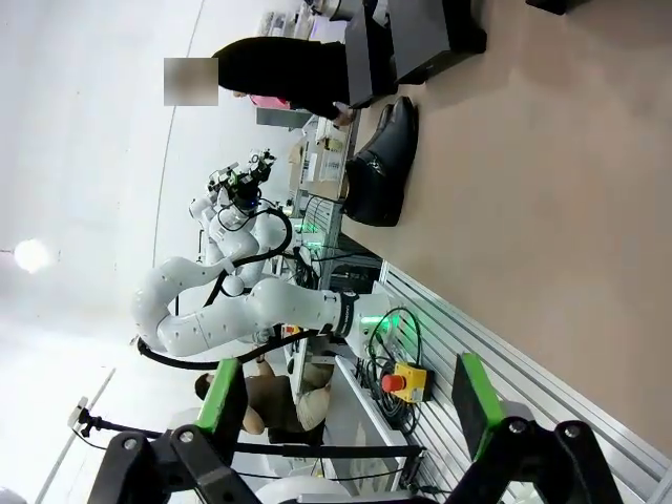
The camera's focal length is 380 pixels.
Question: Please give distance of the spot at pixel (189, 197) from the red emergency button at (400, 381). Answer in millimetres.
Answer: 4360 millimetres.

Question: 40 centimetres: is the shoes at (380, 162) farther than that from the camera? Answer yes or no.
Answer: Yes.

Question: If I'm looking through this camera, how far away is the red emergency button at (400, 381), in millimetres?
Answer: 773 millimetres.

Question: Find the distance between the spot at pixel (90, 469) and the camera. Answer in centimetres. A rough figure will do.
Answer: 183 centimetres.

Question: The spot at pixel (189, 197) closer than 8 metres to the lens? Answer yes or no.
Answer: Yes.

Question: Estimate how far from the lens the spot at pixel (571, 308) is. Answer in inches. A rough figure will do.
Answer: 12 inches.

